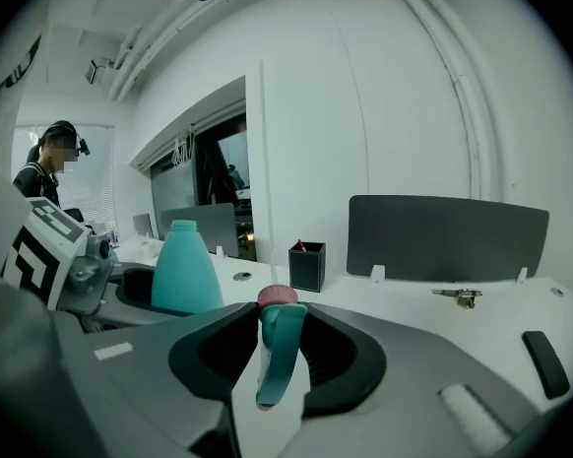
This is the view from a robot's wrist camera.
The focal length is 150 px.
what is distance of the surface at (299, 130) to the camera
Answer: Approx. 585 mm
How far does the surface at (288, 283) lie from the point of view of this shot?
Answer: Approx. 431 mm
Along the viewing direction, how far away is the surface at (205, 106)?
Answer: Approx. 751 mm
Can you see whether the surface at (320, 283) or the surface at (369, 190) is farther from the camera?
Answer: The surface at (369, 190)
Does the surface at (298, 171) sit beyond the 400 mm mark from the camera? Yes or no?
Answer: Yes
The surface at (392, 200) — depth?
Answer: Approx. 326 mm
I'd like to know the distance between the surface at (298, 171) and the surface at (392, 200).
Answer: Approx. 416 mm
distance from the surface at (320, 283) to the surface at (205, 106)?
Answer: Approx. 1226 mm
